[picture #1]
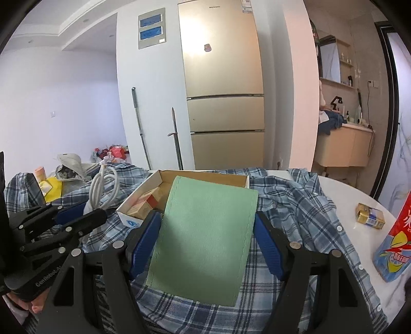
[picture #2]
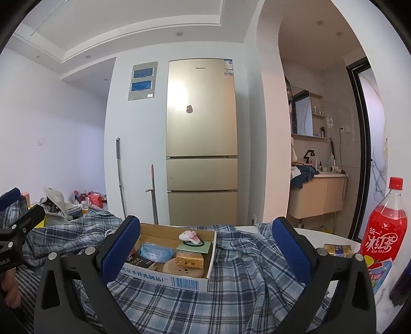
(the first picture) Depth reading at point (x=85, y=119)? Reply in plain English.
Estimated at 7 ft.

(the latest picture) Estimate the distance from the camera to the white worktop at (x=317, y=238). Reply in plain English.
Depth: 1 ft.

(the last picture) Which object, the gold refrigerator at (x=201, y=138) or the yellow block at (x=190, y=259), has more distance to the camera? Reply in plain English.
Farther: the gold refrigerator

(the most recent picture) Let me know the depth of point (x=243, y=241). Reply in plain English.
Depth: 1 ft.

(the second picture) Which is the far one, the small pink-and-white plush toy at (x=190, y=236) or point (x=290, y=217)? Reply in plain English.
The farther one is point (x=290, y=217).

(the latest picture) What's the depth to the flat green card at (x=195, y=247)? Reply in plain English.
The camera is 1 ft from the flat green card at (x=195, y=247).

